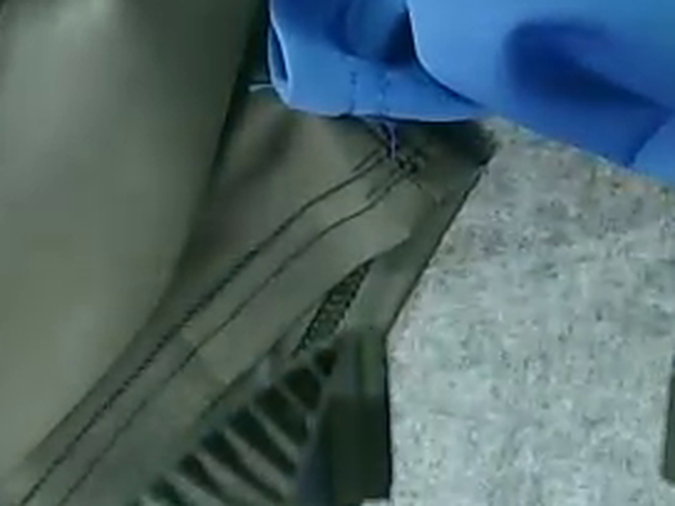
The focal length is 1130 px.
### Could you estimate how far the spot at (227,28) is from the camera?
~21.2 centimetres.

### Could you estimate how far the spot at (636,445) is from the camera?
~24.5 centimetres.

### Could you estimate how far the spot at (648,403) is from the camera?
~24.3 centimetres.

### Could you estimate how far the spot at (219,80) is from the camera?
~21.3 centimetres.

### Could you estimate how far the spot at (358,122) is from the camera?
~23.0 centimetres.

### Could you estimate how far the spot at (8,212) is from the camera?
~20.3 centimetres.

